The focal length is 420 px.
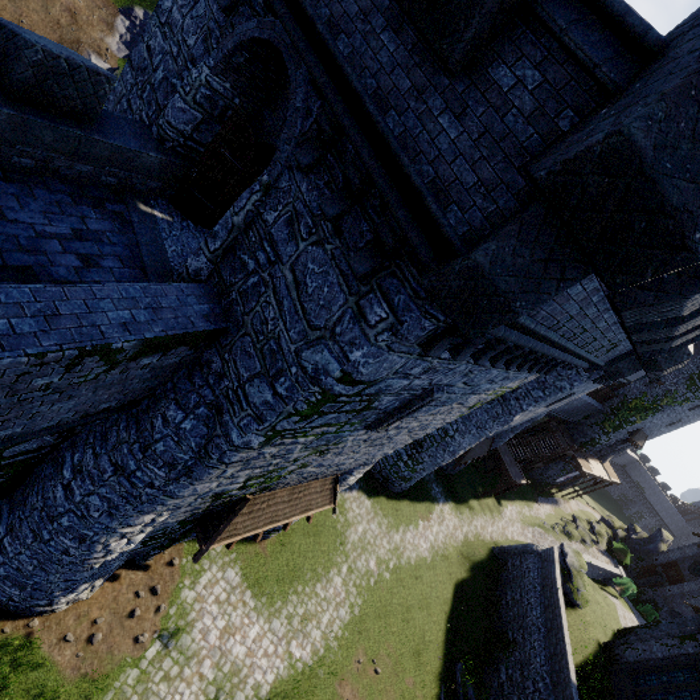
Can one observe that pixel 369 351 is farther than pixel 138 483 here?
No

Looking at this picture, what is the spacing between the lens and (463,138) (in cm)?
452

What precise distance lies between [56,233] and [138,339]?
9.54 feet

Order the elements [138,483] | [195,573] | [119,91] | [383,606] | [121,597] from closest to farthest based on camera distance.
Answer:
[138,483] → [119,91] → [121,597] → [195,573] → [383,606]

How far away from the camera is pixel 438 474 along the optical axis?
108 ft

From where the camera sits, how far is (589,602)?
93.3 ft

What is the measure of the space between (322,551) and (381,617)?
182 inches

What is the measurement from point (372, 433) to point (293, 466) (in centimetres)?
216

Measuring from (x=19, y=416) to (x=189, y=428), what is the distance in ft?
8.05

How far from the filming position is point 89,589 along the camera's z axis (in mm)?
11587

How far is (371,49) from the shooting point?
5.30 m

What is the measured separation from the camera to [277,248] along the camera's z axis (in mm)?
6634

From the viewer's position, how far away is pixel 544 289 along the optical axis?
429 centimetres

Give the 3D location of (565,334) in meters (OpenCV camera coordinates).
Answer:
(3.35, -0.23, 6.83)

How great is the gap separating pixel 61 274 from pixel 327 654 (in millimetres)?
17887

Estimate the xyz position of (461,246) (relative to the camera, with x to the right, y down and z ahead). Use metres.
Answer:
(1.10, -1.03, 4.37)

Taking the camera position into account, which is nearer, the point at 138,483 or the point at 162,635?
the point at 138,483

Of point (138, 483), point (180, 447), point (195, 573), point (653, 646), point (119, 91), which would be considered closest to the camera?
point (180, 447)

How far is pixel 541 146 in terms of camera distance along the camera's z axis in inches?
161

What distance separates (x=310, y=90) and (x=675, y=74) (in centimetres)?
481

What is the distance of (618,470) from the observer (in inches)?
2934

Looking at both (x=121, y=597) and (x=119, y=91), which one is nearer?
(x=119, y=91)

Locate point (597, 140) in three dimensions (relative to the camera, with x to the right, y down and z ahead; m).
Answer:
(1.85, -1.57, 3.37)
